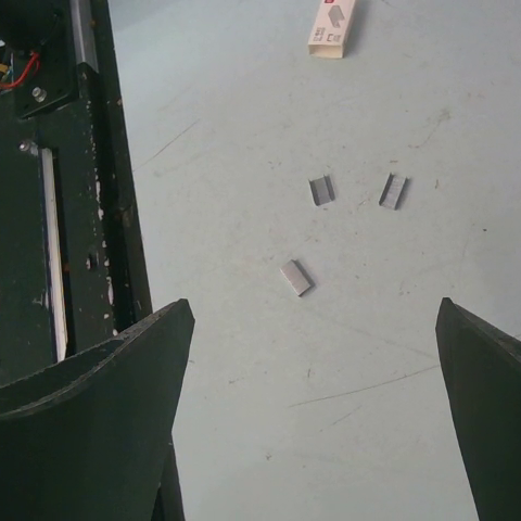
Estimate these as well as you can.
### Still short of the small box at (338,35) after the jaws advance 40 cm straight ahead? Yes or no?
no

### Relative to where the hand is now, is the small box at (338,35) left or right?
right

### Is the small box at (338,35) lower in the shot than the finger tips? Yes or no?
no

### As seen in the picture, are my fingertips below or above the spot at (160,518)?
above

